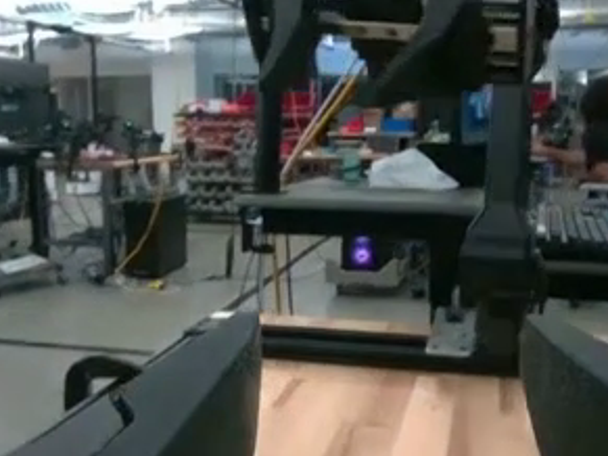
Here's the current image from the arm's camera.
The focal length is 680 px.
Please tell me the depth of pixel column 3, row 5 as seen from the camera. [m] Tell me briefly.
It's 5.29 m away.
What margin of depth does pixel column 3, row 335 have over pixel column 437, row 210, in m? Tell me briefly.
2.25 m more distance.
What's the z-distance of pixel column 201, row 434 from the camera, in m? Tell me briefly.
0.07 m or so.
Now determine: pixel column 349, row 180 or pixel column 174, row 218, which is farther from the camera? Tell me briefly.
Pixel column 174, row 218.
